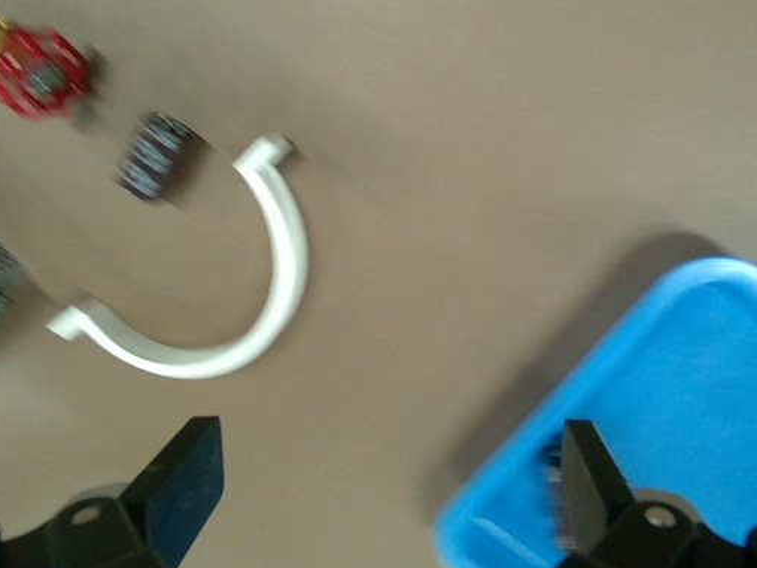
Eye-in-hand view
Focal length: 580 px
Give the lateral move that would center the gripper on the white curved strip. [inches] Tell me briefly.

Something like 8.1 in to the left.

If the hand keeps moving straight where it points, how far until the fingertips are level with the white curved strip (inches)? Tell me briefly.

It's 8.0 in.

